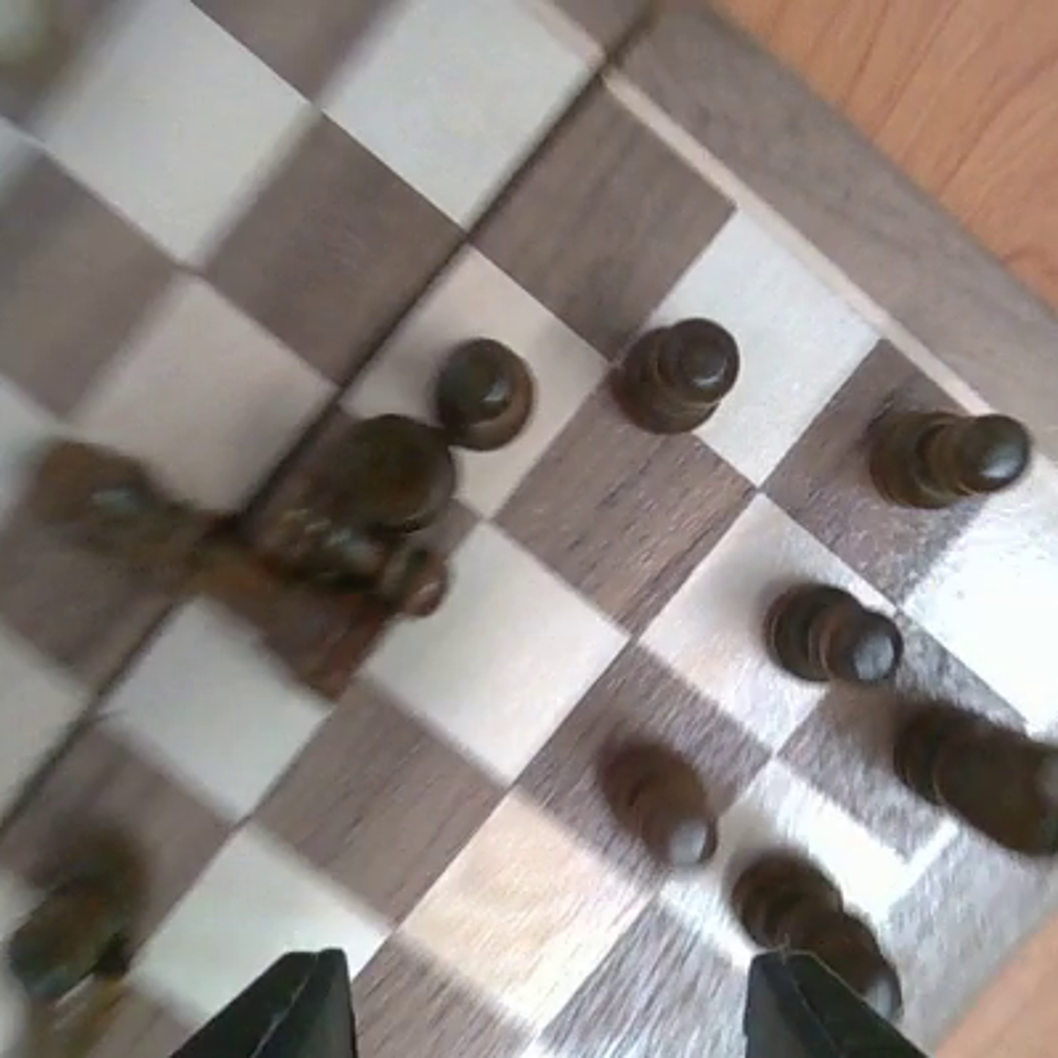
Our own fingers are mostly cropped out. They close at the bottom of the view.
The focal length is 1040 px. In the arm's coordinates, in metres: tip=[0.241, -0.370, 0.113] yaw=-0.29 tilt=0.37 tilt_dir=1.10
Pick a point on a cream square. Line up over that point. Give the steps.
Cream square: pixel (515, 648)
Spot straight below the gripper: (522, 823)
Error right in the image ~ -0.001 m
Error up in the image ~ 0.028 m
Image right, in the arm's axes = (cos(yaw), sin(yaw)) = (cos(-0.29), sin(-0.29)) = (0.958, -0.286)
Image up, in the arm's axes = (-sin(yaw), cos(yaw)) = (0.286, 0.958)
Move = error right * image right + error up * image up = -0.001 * (0.958, -0.286) + 0.028 * (0.286, 0.958) = (0.007, 0.027) m
Target = tip + move = (0.241, -0.370) + (0.007, 0.027) = (0.248, -0.343) m
Length of the move = sqrt(0.007**2 + 0.027**2) = 0.028 m
Already lined up (within 0.02 m)? 0.028 >= 0.02, so no
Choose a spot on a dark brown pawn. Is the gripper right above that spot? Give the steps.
Dark brown pawn: pixel (823, 635)
Spot straight below the gripper: (522, 823)
Error right in the image ~ 0.041 m
Error up in the image ~ 0.031 m
Image right, in the arm's axes = (cos(yaw), sin(yaw)) = (cos(-0.29), sin(-0.29)) = (0.958, -0.286)
Image up, in the arm's axes = (-sin(yaw), cos(yaw)) = (0.286, 0.958)
Move = error right * image right + error up * image up = 0.041 * (0.958, -0.286) + 0.031 * (0.286, 0.958) = (0.048, 0.018) m
Target = tip + move = (0.241, -0.370) + (0.048, 0.018) = (0.289, -0.352) m
Length of the move = sqrt(0.048**2 + 0.018**2) = 0.051 m
Lined up (within 0.02 m)? 0.051 >= 0.02, so no
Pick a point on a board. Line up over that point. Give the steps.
Board: pixel (226, 224)
Spot straight below the gripper: (522, 823)
Error right in the image ~ -0.044 m
Error up in the image ~ 0.092 m
Image right, in the arm's axes = (cos(yaw), sin(yaw)) = (cos(-0.29), sin(-0.29)) = (0.958, -0.286)
Image up, in the arm's axes = (-sin(yaw), cos(yaw)) = (0.286, 0.958)
Move = error right * image right + error up * image up = -0.044 * (0.958, -0.286) + 0.092 * (0.286, 0.958) = (-0.016, 0.101) m
Target = tip + move = (0.241, -0.370) + (-0.016, 0.101) = (0.225, -0.269) m
Length of the move = sqrt((-0.016)**2 + 0.101**2) = 0.102 m
Already lined up (within 0.02 m)? 0.102 >= 0.02, so no
